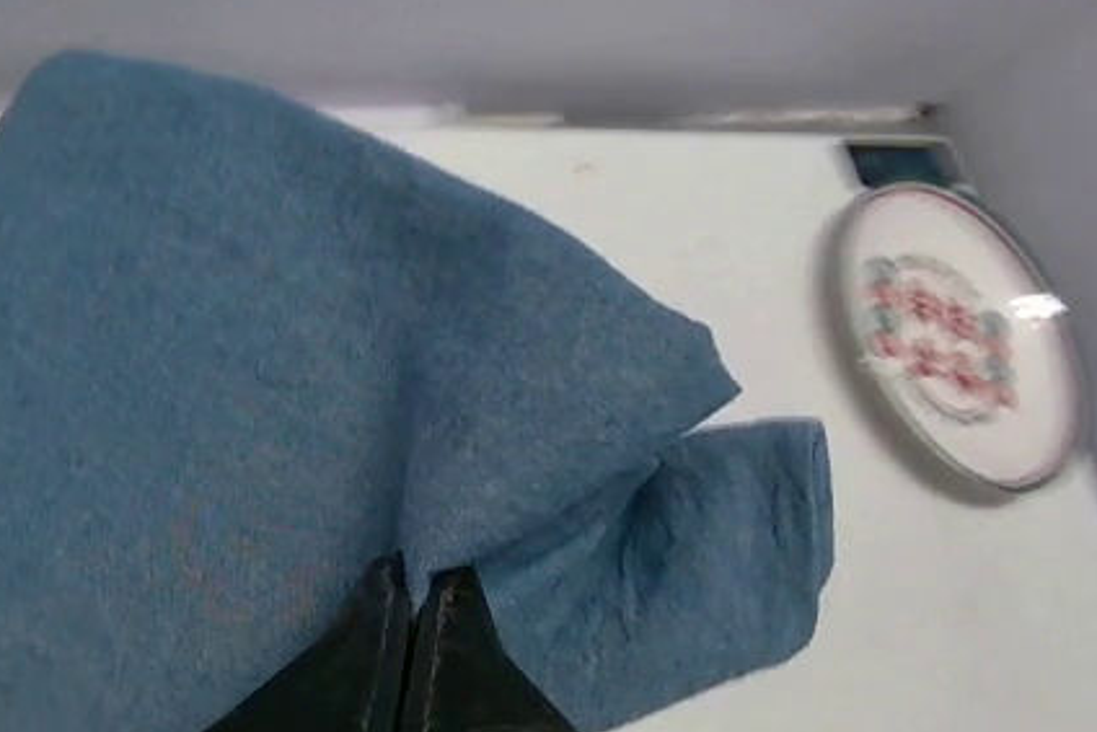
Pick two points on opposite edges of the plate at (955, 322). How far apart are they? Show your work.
Real size ≈ 21.1 cm
Opposite edges: (859, 196), (1059, 469)
Size in pixels = √((1059 - 859)² + (469 - 196)²) = 338 px
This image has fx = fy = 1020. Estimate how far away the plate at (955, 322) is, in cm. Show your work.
Depth = focal length × real size / size in pixels = 1020 × 21.1 / 338 = 63.7 cm
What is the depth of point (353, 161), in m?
0.186
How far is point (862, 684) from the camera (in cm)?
49.1
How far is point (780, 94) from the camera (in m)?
0.616
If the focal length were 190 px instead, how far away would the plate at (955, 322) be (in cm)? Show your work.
Depth = focal length × real size / size in pixels = 190 × 21.1 / 338 = 11.9 cm
